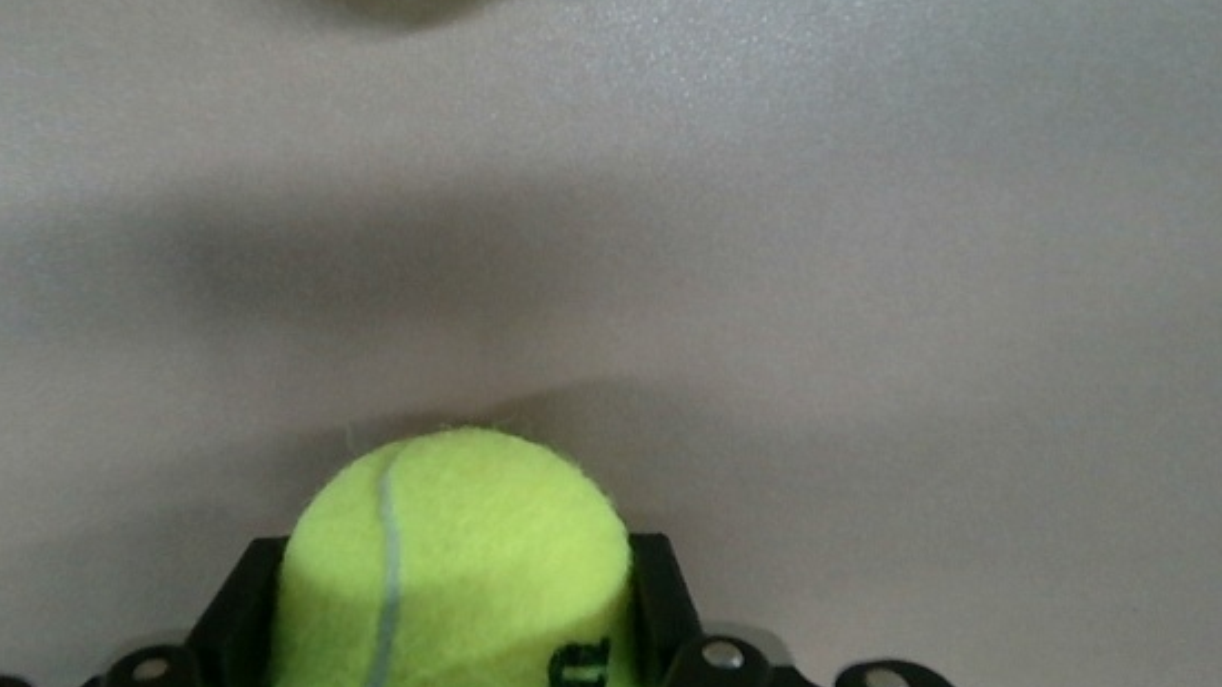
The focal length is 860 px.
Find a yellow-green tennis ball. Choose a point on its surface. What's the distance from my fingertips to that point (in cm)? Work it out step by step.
Where the fingertips would meet: at (459, 572), depth ≈ 16.4 cm
Yellow-green tennis ball: at (454, 643), depth ≈ 11.5 cm
Ahead = object depth - fingertip depth = 11.5 - 16.4 = -4.9 cm
Right of the fingertips ≈ 0.3 cm
Down from the fingertips ≈ -0.8 cm
Straight-line distance = √(ahead² + right² + down²) = √((-4.9)² + 0.3² + (-0.8)²) = 5.0 cm
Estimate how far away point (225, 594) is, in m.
0.134
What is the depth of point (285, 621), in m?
0.127
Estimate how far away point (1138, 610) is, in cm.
17.4
